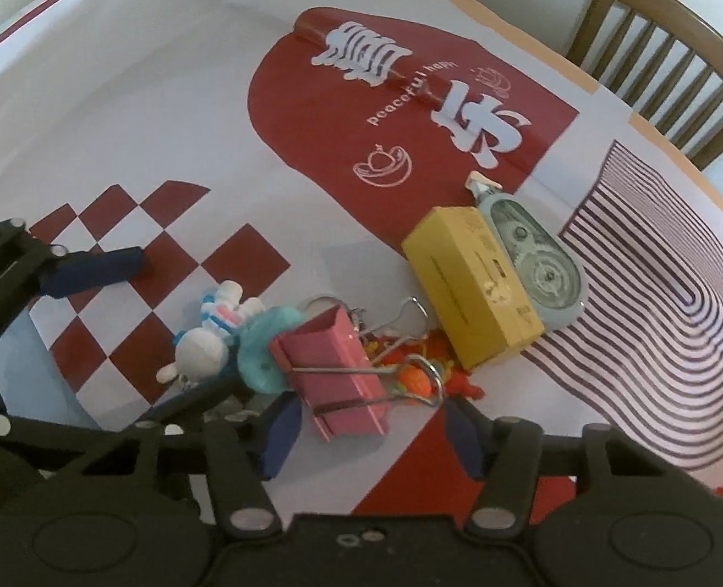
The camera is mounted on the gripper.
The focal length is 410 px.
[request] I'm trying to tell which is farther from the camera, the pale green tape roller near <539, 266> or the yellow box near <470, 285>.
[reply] The pale green tape roller.
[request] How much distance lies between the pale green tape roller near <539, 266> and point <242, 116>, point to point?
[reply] 0.203 m.
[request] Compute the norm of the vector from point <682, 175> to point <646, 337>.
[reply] 0.190 m.
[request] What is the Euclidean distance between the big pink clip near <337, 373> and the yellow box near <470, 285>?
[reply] 0.069 m.
